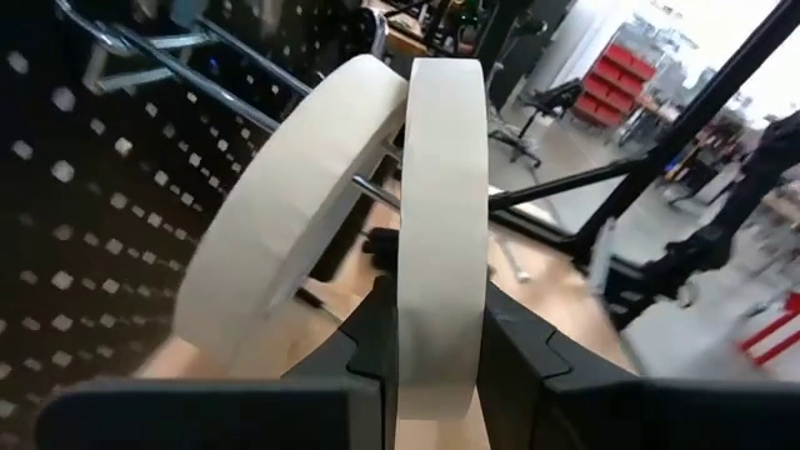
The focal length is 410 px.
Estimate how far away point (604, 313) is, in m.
0.71
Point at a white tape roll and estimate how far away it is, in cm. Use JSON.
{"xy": [445, 214], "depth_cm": 8.7}
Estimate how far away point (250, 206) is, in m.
0.10
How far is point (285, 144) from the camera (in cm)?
9.9
